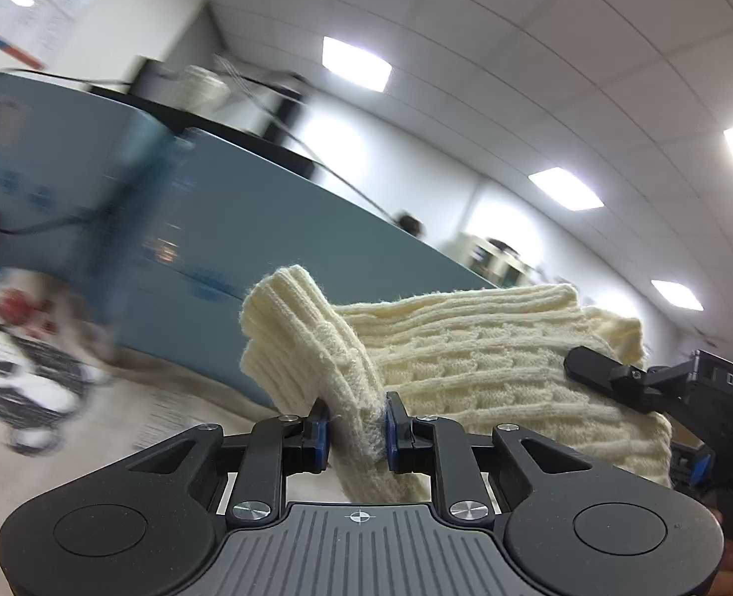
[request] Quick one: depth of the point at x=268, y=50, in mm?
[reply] roughly 3066 mm
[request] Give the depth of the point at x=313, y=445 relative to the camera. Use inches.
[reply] roughly 3.7 in
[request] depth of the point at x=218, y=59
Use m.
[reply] roughly 3.128 m
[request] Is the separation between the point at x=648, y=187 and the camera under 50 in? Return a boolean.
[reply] false
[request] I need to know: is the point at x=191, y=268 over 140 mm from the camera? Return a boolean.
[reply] true
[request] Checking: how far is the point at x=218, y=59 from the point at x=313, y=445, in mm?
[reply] roughly 4282 mm
